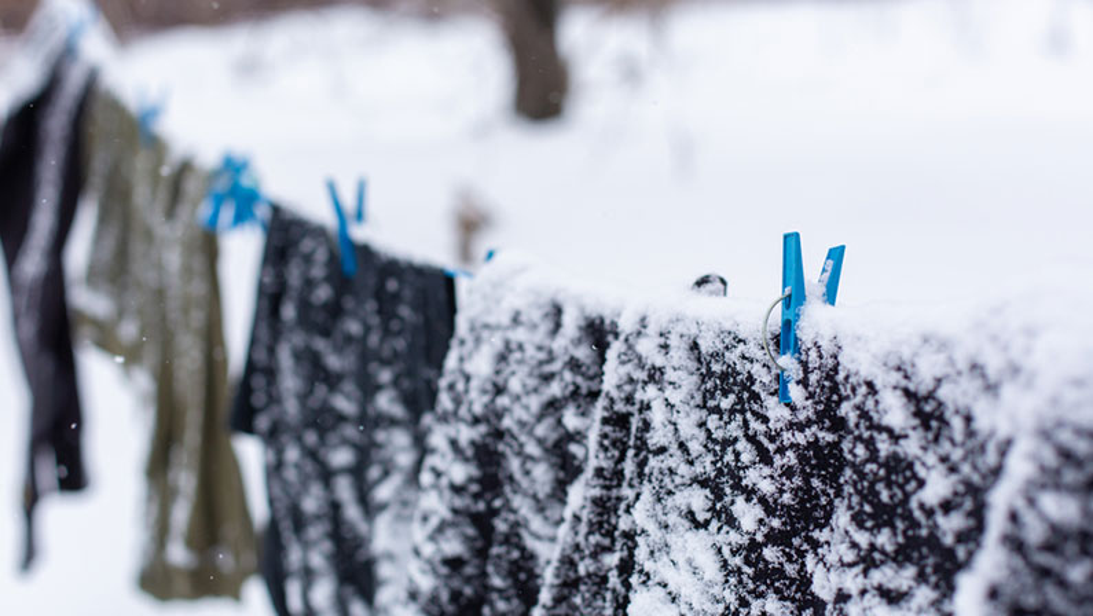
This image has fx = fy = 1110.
Does the blue clothespin @ x=800, y=297 or pixel x=947, y=403 sit farther from the camera?
=> blue clothespin @ x=800, y=297
Give me the depth of the clothespin spring. In cm, please. No need to be exact. Number only.
=> 49
What's the depth to pixel x=817, y=355 (cm)? No need to be exact. Number only.
=> 47
At what distance from the camera does pixel x=712, y=415 appear (cm)? No need to be exact. Number only.
=> 53
